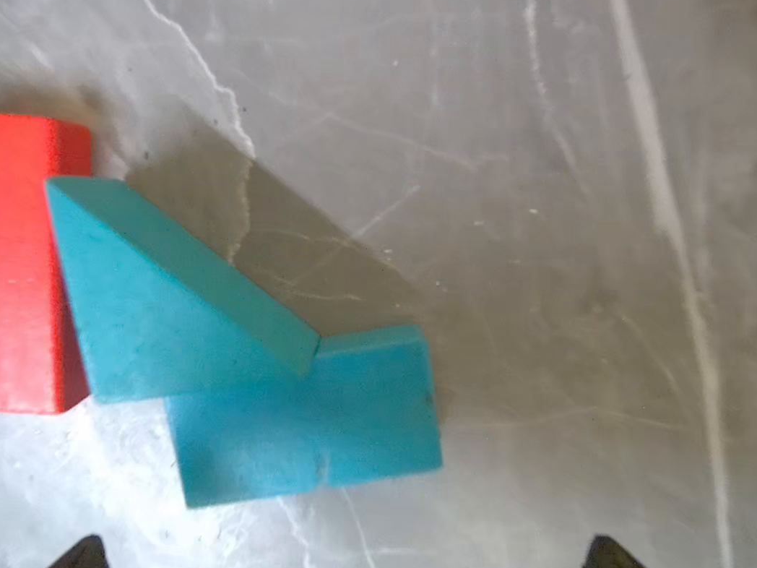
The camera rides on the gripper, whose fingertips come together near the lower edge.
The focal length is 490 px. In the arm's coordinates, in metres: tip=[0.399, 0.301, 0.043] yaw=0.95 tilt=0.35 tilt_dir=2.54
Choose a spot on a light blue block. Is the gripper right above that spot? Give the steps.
Light blue block: pixel (178, 327)
Going straight down, the gripper lands at: (328, 477)
Offset right in the image ≈ -0.028 m
Offset up in the image ≈ 0.043 m
Image right, in the arm's axes = (cos(yaw), sin(yaw)) = (cos(0.95), sin(0.95)) = (0.582, 0.813)
Image up, in the arm's axes = (-sin(yaw), cos(yaw)) = (-0.813, 0.582)
Move = offset right × image right + offset up × image up = -0.028 × (0.582, 0.813) + 0.043 × (-0.813, 0.582) = (-0.051, 0.002) m
Target = tip + move = (0.399, 0.301) + (-0.051, 0.002) = (0.348, 0.303) m
Length of the move = √((-0.051)² + 0.002²) = 0.051 m
Lined up (within 0.02 m)? 0.051 ≥ 0.02, so no
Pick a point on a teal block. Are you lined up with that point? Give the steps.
Teal block: pixel (342, 426)
Going straight down, the gripper lands at: (328, 477)
Offset right in the image ≈ 0.003 m
Offset up in the image ≈ 0.020 m
Image right, in the arm's axes = (cos(yaw), sin(yaw)) = (cos(0.95), sin(0.95)) = (0.582, 0.813)
Image up, in the arm's axes = (-sin(yaw), cos(yaw)) = (-0.813, 0.582)
Move = offset right × image right + offset up × image up = 0.003 × (0.582, 0.813) + 0.020 × (-0.813, 0.582) = (-0.015, 0.014) m
Target = tip + move = (0.399, 0.301) + (-0.015, 0.014) = (0.384, 0.315) m
Length of the move = √((-0.015)² + 0.014²) = 0.021 m
Lined up (within 0.02 m)? 0.021 ≥ 0.02, so no
